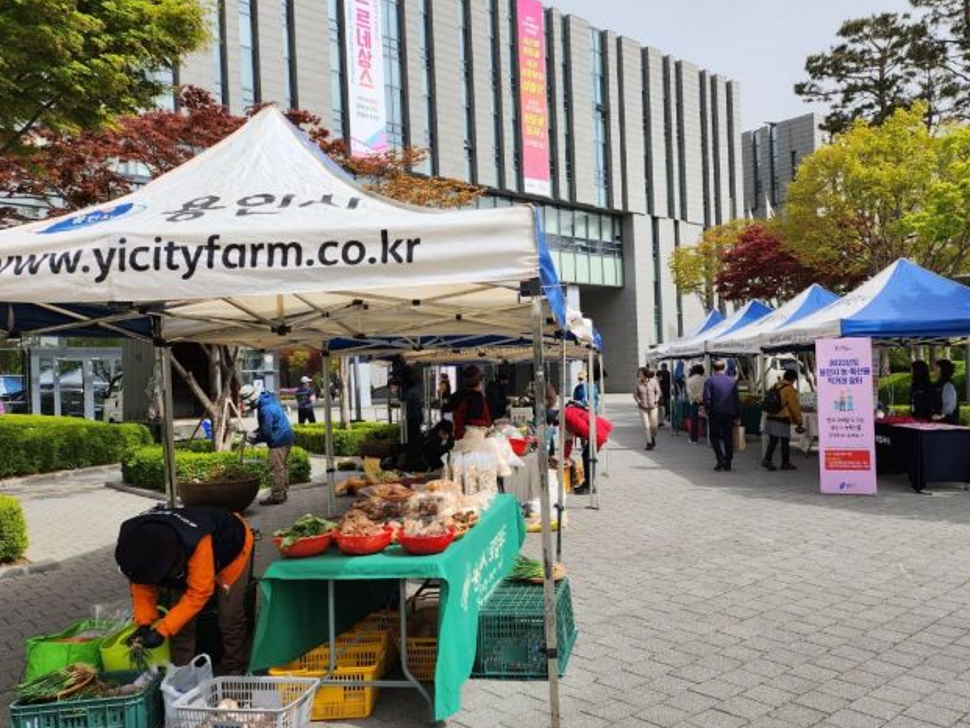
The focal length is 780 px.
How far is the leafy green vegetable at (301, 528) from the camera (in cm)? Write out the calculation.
Opposite edges: (274, 537), (336, 521)
True size: about 38.9 cm
Size in the image = sqrt((336 - 274)^2 + (537 - 521)^2) = 64 px
Distance = focal length * true size / size in the image = 780 * 38.9 / 64 = 474.1 cm
